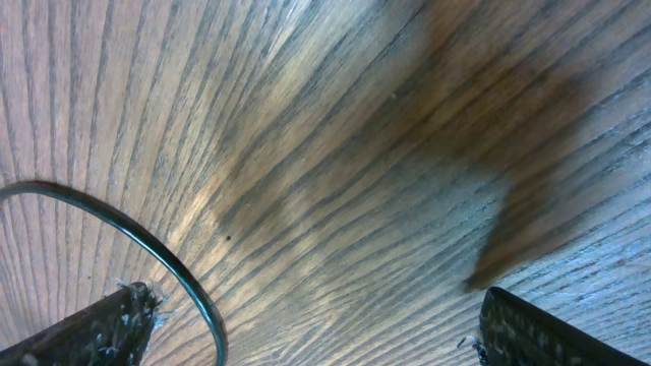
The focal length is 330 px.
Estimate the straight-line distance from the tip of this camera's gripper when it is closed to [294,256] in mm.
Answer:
29

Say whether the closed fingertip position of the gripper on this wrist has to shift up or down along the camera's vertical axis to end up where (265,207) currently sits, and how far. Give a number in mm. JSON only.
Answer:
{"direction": "up", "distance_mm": 26}

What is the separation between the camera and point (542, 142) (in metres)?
0.07

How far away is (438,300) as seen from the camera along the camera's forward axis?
0.11m

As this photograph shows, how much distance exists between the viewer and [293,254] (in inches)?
4.74

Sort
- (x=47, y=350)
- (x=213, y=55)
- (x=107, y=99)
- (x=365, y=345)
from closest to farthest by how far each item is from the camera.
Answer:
(x=47, y=350)
(x=213, y=55)
(x=107, y=99)
(x=365, y=345)

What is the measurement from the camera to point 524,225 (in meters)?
0.09

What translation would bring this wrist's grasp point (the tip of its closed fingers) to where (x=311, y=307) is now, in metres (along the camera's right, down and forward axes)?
(-0.004, 0.016, 0.039)

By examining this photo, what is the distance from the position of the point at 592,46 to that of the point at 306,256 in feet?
0.32

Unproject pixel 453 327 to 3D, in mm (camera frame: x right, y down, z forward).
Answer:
(45, 51, 114)

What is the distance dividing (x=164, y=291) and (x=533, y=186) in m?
0.17

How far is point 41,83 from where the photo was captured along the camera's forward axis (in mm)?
117

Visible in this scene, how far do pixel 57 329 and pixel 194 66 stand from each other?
0.07 metres

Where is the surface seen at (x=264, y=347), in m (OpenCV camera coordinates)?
(-0.029, 0.082, 0.163)

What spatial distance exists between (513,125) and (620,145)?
22 mm

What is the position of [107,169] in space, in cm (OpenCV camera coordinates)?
(-8.5, -0.5, 13.0)

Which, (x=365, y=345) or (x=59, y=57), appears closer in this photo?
(x=59, y=57)

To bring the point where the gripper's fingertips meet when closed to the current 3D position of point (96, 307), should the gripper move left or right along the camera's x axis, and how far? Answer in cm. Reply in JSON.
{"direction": "left", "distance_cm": 5.2}

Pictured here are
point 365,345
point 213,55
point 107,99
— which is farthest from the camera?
point 365,345

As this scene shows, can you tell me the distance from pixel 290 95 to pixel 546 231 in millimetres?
76

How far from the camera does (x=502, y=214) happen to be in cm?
8.6

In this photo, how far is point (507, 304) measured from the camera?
3.26 inches

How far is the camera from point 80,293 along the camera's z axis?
202 millimetres

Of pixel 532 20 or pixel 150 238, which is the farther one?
pixel 150 238

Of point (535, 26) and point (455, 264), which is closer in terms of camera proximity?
point (535, 26)

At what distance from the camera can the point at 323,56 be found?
0.08m
